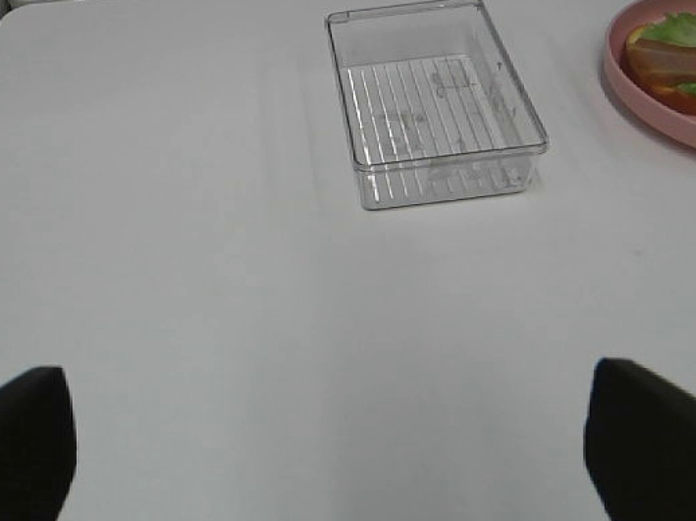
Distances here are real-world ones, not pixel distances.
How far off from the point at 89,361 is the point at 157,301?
0.056 m

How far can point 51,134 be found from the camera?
0.542 meters

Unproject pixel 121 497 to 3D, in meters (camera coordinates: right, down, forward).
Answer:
(-0.121, 0.126, 0.358)

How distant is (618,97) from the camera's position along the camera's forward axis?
0.550 m

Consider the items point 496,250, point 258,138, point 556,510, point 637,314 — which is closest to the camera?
point 556,510

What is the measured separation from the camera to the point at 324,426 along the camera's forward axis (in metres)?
0.379

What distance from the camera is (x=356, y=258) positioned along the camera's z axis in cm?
45.4

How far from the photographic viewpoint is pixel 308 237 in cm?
46.7

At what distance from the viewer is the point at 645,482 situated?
105 millimetres

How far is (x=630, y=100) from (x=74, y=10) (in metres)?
0.530

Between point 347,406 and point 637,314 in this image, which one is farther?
point 637,314

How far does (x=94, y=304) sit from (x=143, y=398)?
0.081 m

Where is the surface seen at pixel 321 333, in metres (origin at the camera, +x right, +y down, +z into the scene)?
(-0.017, 0.046, 0.417)

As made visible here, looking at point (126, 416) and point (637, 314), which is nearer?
point (126, 416)

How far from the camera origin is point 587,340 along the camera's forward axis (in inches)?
16.15

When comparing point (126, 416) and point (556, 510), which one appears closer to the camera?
point (556, 510)

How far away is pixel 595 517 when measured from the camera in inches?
13.66

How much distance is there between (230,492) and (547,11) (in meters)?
0.517

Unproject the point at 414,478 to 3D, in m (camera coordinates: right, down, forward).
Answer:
(0.035, 0.116, 0.360)

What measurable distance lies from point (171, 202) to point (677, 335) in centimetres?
35.1

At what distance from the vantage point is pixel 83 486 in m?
0.362

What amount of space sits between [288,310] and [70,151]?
243 millimetres

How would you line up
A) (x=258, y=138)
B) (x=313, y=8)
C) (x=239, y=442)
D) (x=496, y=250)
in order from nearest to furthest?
(x=239, y=442) < (x=496, y=250) < (x=258, y=138) < (x=313, y=8)
